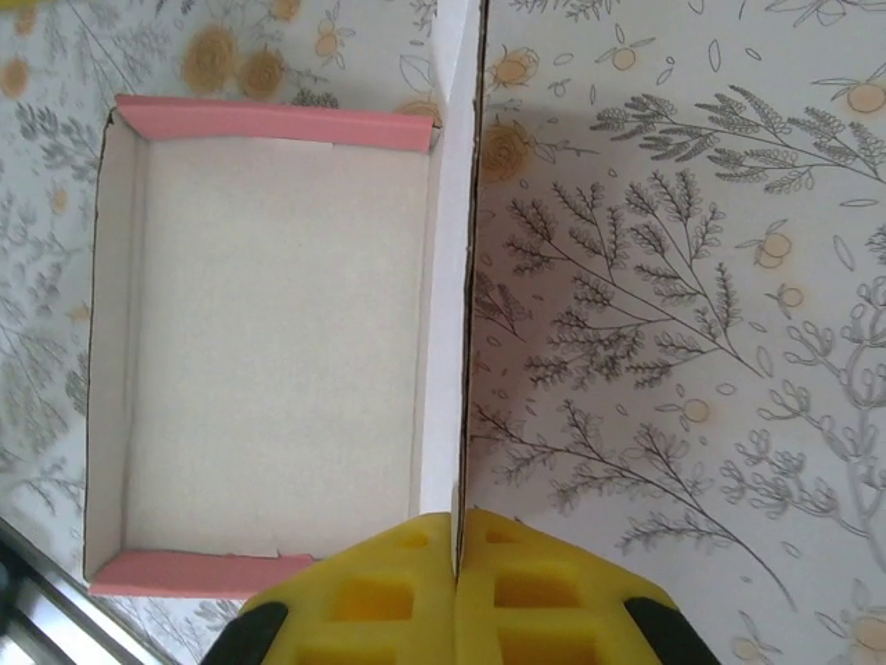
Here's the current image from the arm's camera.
[request] would 10cm of forward travel leave the gripper short of the paper box at (x=265, y=348)
[reply] Yes
[request] Compute the lateral displacement of the paper box at (x=265, y=348) from the center of the fingertips. (in cm) Leave out the unit. Count left as positive.
[reply] 8
